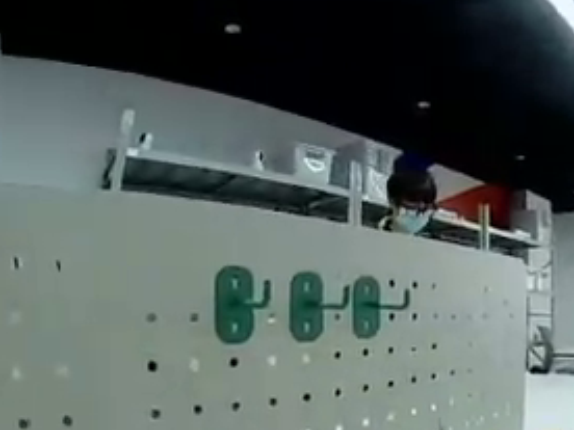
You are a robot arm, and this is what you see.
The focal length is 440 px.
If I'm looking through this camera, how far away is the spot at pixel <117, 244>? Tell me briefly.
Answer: Around 8.9 inches.
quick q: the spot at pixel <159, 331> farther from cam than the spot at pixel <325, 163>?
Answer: no
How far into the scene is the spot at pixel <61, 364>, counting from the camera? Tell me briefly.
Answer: Looks like 7.8 inches.
